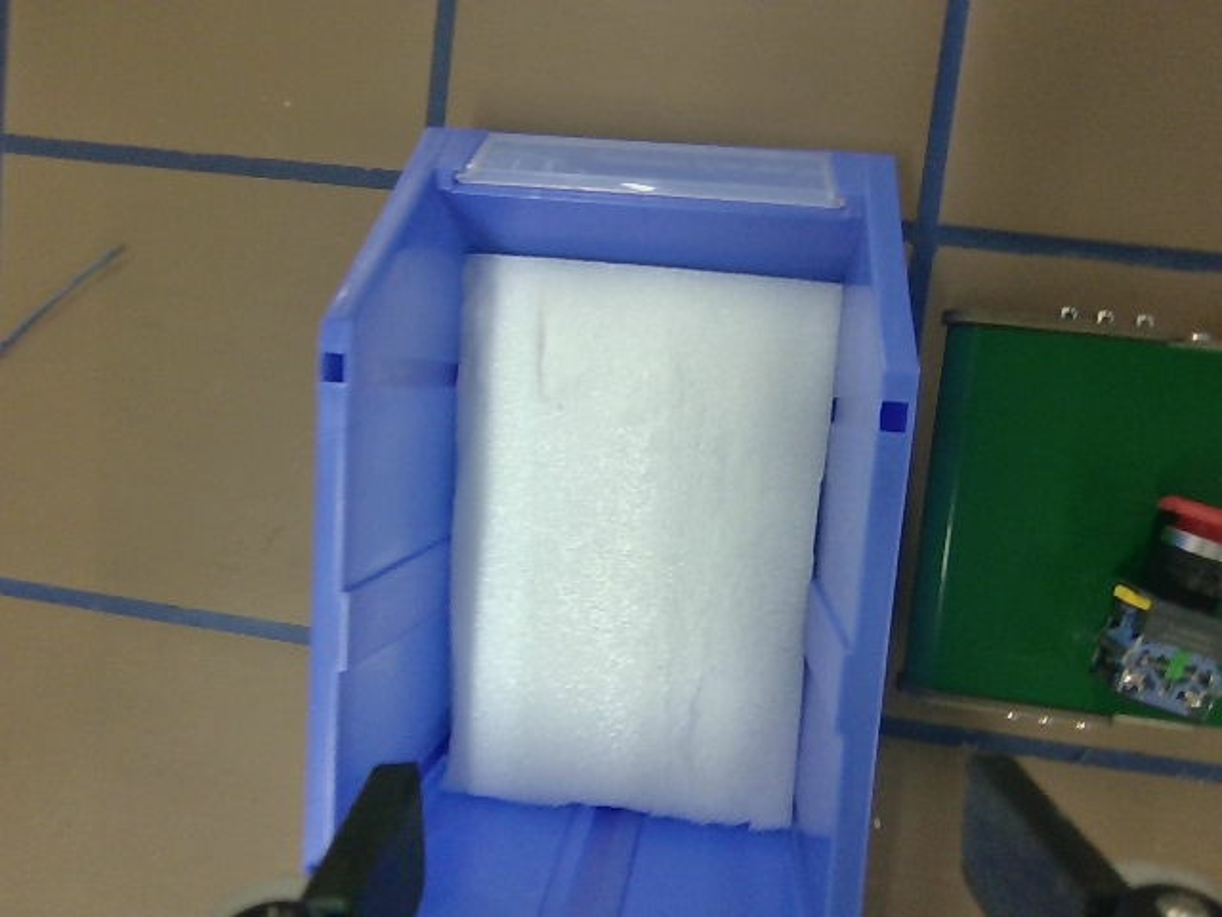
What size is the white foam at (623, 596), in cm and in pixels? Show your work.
Real size ≈ 25.7 cm
Edge pixels: (603, 804), (655, 267)
Size in pixels = √((655 − 603)² + (804 − 267)²) = 540 px
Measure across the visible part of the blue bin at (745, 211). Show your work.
Real size ≈ 21.3 cm
Edge pixels: (318, 517), (898, 539)
Size in pixels = √((898 − 318)² + (539 − 517)²) = 580 px
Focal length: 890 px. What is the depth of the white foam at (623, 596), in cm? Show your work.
Depth = focal length × real size / size in pixels = 890 × 25.7 / 540 = 42.4 cm
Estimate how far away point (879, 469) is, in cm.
30.4
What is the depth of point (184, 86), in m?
0.443
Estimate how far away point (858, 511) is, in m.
0.321
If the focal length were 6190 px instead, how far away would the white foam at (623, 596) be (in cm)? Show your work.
Depth = focal length × real size / size in pixels = 6190 × 25.7 / 540 = 294.6 cm
